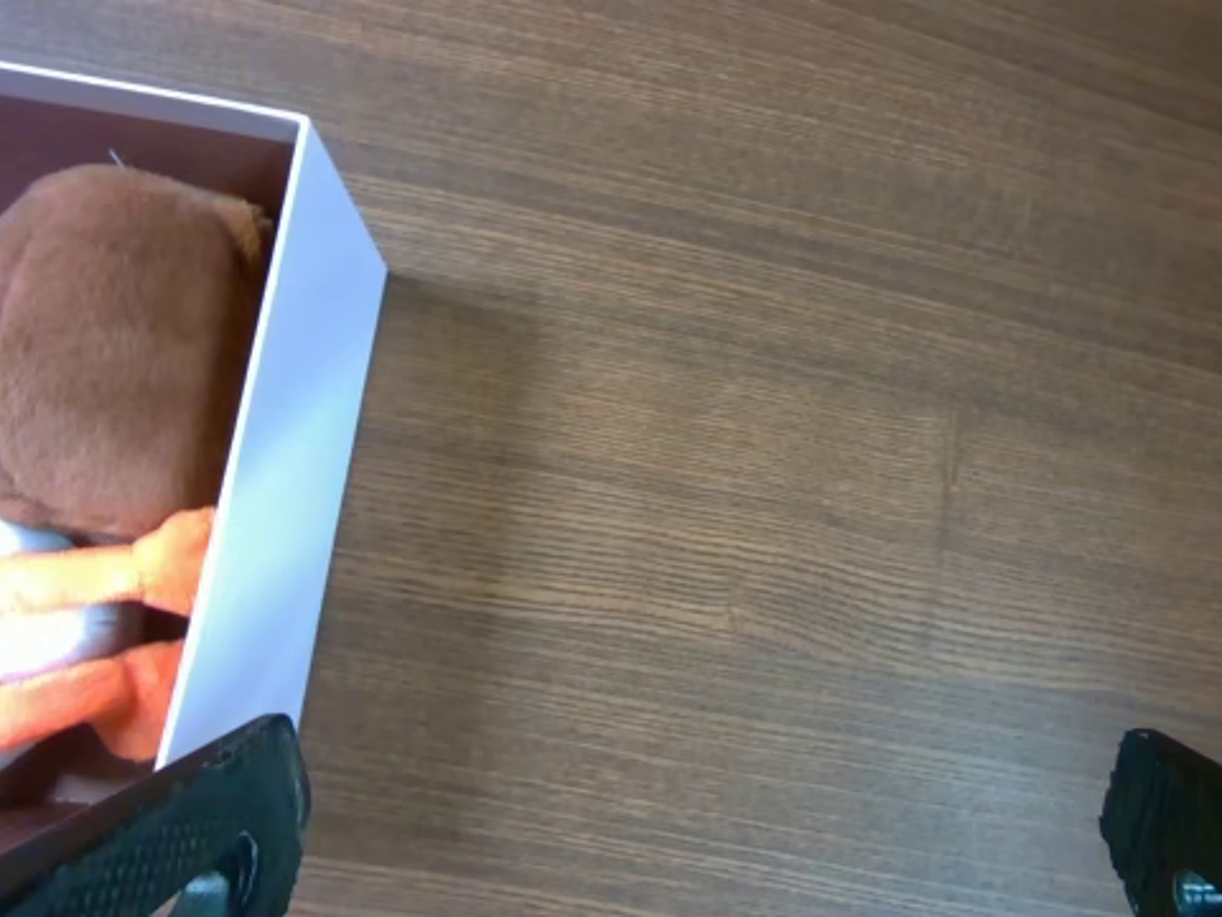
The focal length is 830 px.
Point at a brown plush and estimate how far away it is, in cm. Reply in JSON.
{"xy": [85, 393], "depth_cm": 20.1}
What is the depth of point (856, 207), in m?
0.342
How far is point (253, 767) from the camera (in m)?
0.083
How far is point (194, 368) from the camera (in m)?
0.215
